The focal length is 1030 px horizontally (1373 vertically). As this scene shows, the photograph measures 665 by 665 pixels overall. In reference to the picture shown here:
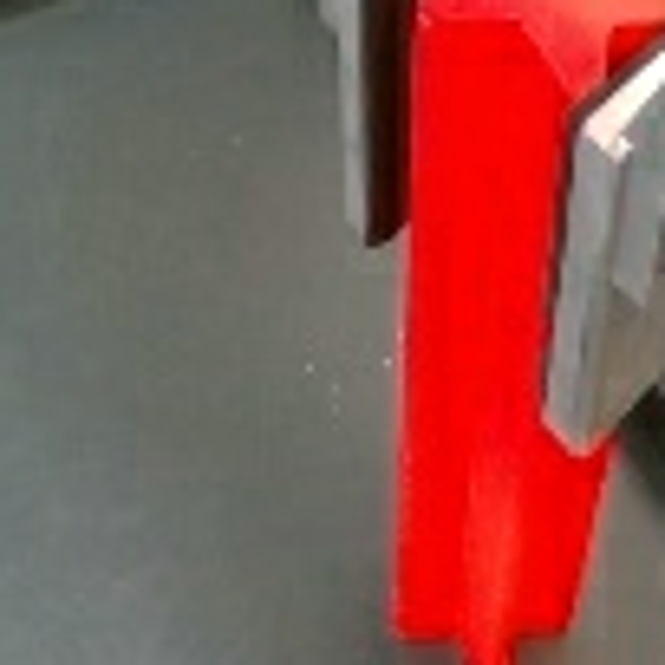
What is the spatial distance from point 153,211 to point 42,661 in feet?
0.309

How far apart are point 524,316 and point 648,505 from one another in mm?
80

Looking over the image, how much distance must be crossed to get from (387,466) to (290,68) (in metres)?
0.106

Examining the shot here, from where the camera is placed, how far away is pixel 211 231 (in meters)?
0.251

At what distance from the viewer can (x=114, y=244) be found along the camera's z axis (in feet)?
0.815

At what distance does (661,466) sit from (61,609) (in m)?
0.124

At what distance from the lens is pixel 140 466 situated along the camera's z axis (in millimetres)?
213

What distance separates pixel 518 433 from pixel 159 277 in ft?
0.376

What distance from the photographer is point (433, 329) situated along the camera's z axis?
153 mm

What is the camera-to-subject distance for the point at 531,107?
0.417 feet

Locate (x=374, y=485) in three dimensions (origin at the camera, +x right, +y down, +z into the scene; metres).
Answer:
(0.009, 0.024, 0.211)

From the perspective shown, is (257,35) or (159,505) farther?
(257,35)

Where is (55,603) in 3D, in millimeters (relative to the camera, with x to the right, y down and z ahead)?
(-52, 39, 196)

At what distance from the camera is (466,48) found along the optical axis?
12.9cm

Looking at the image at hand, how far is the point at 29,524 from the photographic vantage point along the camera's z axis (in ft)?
0.674

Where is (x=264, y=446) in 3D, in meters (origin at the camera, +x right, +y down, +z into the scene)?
(-0.014, 0.018, 0.216)

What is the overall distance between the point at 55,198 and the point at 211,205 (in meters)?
0.037

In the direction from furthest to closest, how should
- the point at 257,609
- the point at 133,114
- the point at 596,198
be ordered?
the point at 133,114
the point at 257,609
the point at 596,198

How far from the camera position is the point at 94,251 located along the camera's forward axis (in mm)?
247

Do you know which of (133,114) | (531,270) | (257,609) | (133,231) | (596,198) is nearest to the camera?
(596,198)

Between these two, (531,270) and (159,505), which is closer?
(531,270)

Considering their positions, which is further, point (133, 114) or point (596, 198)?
point (133, 114)

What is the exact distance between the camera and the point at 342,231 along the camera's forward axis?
0.252 m
